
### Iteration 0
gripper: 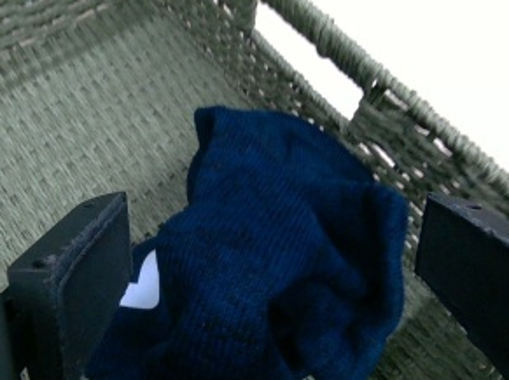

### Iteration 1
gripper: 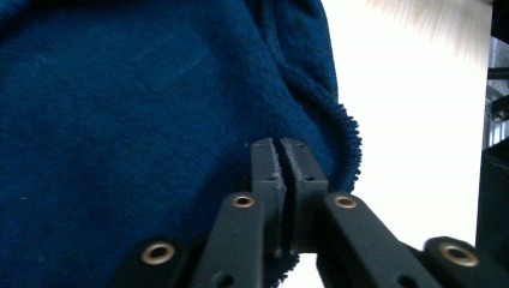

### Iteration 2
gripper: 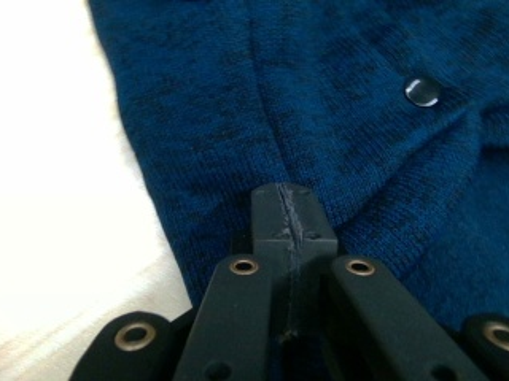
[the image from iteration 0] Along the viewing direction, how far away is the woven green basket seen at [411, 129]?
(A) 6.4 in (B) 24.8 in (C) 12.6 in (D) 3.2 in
A
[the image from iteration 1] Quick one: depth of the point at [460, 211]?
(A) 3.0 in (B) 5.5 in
B
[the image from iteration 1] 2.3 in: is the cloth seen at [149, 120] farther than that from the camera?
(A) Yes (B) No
A
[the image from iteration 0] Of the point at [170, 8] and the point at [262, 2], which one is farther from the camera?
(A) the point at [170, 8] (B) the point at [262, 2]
A
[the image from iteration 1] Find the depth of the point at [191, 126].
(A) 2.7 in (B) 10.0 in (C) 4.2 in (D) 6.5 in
C
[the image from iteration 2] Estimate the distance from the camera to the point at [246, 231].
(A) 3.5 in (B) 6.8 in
A
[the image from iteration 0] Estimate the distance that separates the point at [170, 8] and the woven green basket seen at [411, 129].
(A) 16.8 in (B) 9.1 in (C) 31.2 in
B
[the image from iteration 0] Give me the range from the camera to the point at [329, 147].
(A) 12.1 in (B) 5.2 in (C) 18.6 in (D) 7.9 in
D
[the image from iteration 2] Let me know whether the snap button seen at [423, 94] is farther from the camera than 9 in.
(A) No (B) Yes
A
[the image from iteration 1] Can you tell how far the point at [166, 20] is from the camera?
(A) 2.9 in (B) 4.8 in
B
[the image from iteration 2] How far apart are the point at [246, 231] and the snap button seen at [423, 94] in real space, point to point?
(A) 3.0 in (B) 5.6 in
A
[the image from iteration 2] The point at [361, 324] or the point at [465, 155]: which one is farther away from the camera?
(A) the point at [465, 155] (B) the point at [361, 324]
A
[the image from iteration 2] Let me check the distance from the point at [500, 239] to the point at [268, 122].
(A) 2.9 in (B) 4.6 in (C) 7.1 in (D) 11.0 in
A
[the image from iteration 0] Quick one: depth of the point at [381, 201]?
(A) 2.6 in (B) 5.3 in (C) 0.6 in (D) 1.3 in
B
